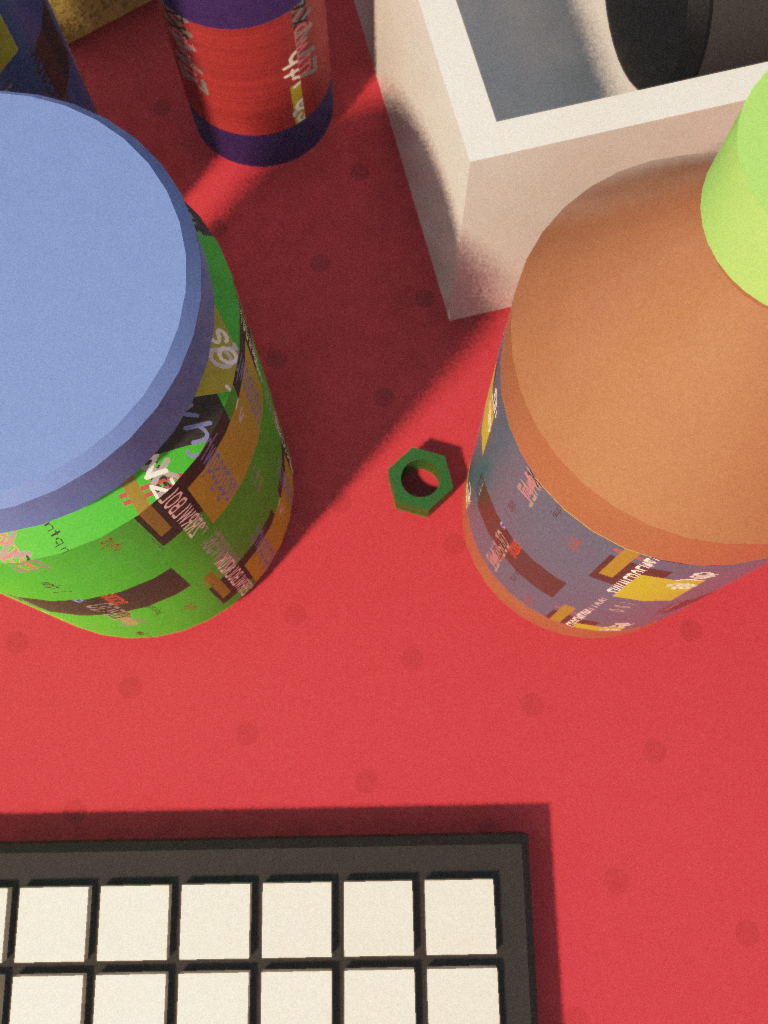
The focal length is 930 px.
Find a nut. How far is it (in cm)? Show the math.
Location: (424, 463)
Edges: (412, 448), (428, 515)
Size in pixels = √((428 − 412)² + (515 − 448)²) = 69 px
True size ≈ 1.9 cm
Depth = focal length × true size / size in pixels = 930 × 1.9 / 69 = 25.6 cm
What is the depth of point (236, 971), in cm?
21.4
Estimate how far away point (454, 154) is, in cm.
21.5
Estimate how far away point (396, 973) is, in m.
0.212
